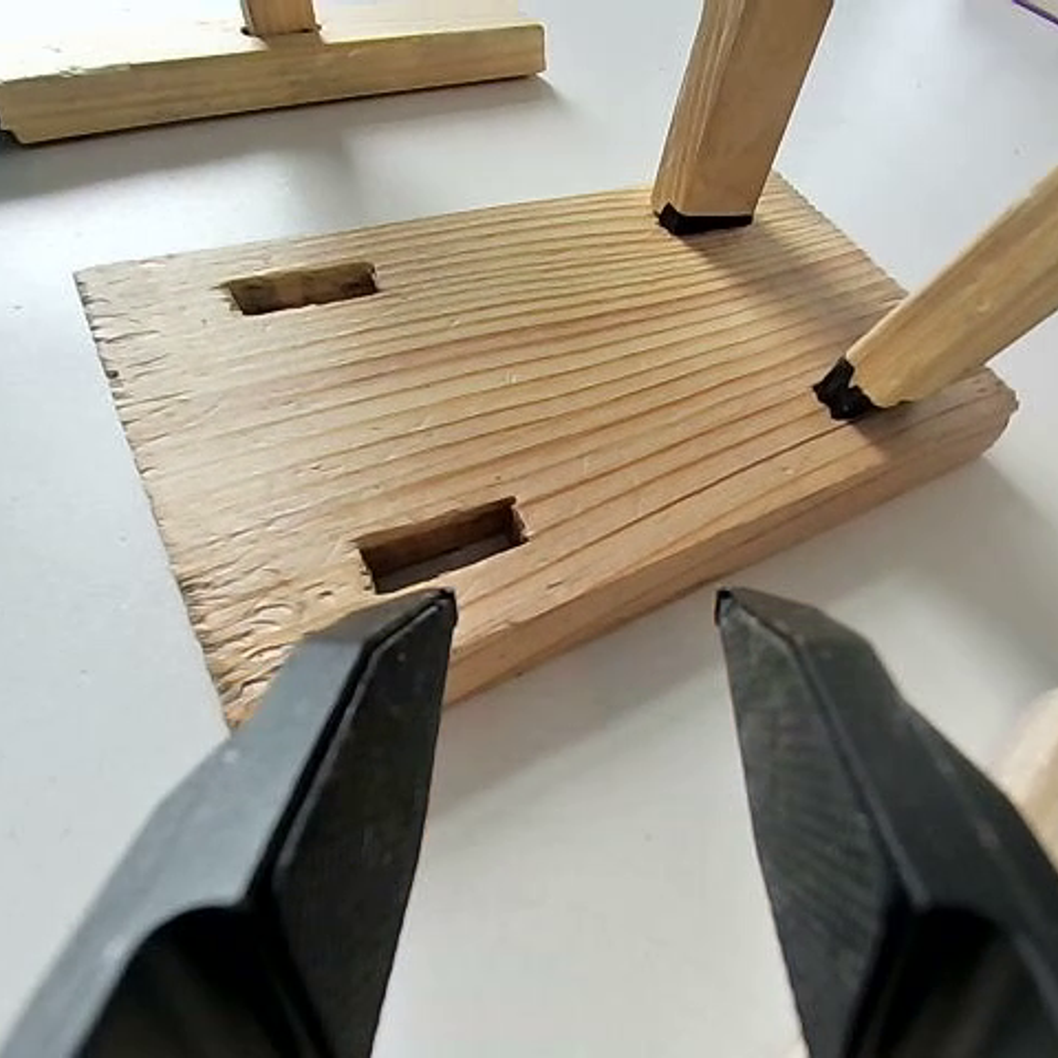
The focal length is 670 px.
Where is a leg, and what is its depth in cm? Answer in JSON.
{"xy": [752, 49], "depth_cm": 18.8}
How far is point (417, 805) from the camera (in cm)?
8.5
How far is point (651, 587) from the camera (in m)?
0.161
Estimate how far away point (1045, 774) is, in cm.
14.7
